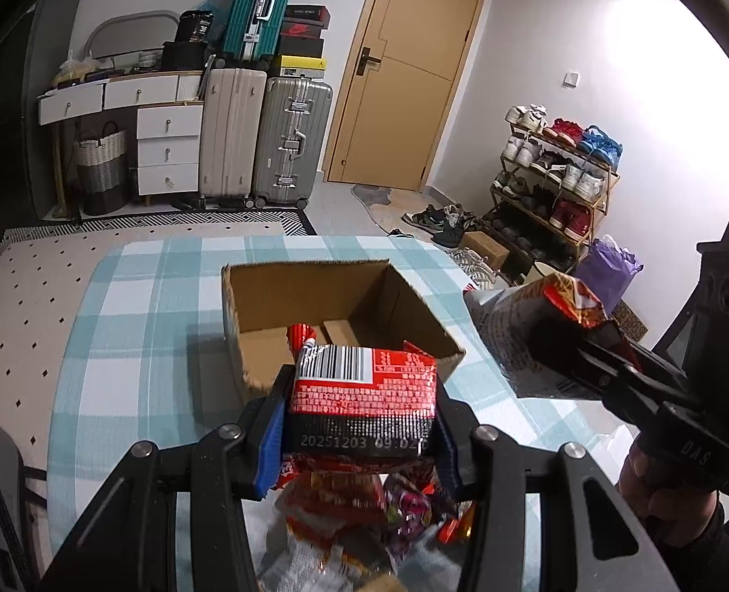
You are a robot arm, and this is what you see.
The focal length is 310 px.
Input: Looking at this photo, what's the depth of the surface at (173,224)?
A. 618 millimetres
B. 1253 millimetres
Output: B
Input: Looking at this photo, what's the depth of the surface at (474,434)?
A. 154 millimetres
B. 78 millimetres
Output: B
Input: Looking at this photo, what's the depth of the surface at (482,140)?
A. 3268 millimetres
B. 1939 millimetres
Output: B
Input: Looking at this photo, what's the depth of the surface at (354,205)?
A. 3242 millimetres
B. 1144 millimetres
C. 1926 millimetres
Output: C
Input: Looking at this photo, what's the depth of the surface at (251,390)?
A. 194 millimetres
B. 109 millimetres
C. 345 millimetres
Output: A
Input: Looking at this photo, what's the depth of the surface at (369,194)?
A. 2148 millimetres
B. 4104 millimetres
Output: A
